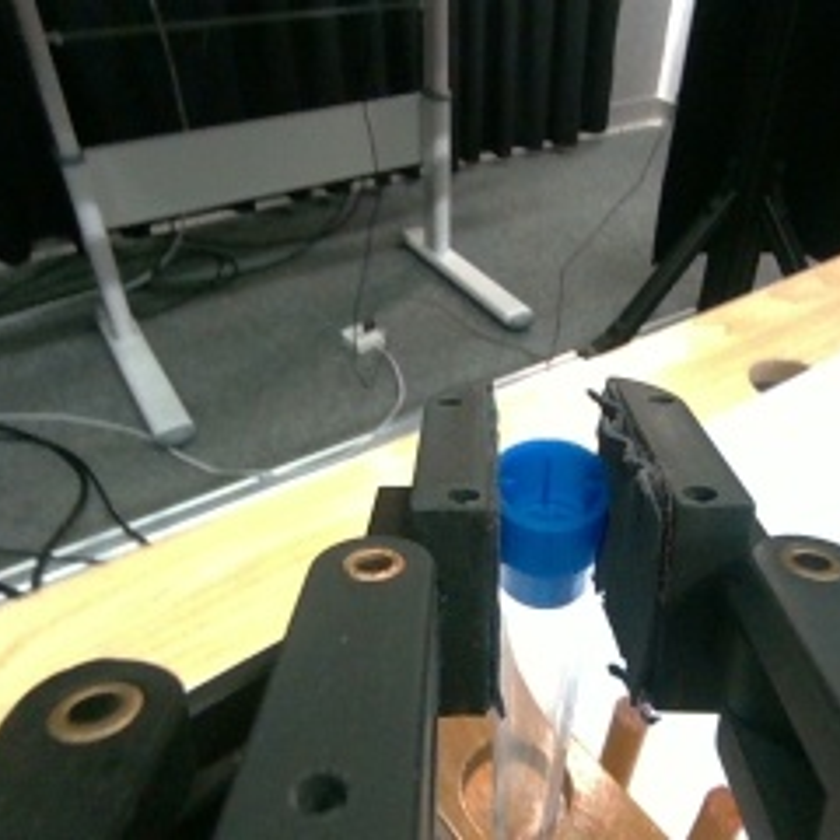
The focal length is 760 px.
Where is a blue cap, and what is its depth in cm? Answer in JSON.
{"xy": [551, 470], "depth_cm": 9.6}
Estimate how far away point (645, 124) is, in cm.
276.5
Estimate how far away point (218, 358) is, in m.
1.542
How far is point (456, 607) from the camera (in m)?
0.078
